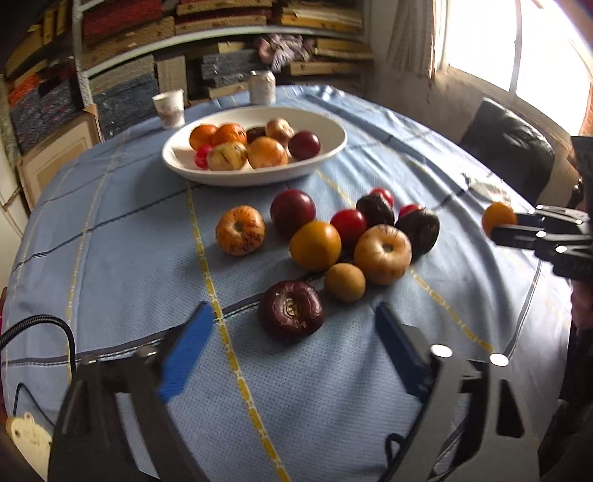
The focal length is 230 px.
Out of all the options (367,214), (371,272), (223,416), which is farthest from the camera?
(367,214)

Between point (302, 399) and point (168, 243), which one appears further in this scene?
point (168, 243)

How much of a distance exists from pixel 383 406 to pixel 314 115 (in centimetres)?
39.1

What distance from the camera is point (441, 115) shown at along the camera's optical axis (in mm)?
1087

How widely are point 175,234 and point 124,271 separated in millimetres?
63

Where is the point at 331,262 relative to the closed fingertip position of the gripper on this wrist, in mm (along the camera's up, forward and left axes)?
(22, 31, -27)

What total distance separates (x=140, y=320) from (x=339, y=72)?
168.2 cm

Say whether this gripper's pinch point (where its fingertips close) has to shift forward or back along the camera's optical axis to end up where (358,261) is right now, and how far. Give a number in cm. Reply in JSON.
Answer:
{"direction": "forward", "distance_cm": 2.7}

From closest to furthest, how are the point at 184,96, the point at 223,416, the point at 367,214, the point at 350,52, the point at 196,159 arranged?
the point at 223,416, the point at 367,214, the point at 196,159, the point at 184,96, the point at 350,52

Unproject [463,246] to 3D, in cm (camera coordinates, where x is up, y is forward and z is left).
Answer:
(-0.2, 19.1, -17.8)

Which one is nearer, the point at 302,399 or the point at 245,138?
the point at 302,399

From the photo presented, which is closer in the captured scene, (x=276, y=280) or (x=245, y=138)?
(x=276, y=280)

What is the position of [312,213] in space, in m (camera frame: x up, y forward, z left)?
(0.026, 0.187, -0.015)

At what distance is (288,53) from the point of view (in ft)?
3.278

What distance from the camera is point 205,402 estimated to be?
0.107 metres

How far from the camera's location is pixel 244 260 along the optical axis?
0.595 ft

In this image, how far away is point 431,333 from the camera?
0.435ft

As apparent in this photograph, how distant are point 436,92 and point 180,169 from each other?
161.3cm

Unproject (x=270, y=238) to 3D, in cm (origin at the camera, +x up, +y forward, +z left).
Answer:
(0.6, 19.6, 2.0)

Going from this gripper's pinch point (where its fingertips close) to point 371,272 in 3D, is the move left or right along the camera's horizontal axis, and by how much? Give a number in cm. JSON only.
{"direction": "right", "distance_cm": 5.5}

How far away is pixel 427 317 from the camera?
142mm

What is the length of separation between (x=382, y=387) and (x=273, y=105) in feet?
1.920

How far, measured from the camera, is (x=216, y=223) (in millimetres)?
209

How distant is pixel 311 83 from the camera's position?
1.218m

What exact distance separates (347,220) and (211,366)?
14.5cm

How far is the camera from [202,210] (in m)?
0.221

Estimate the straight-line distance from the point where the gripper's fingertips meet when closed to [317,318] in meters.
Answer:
0.018
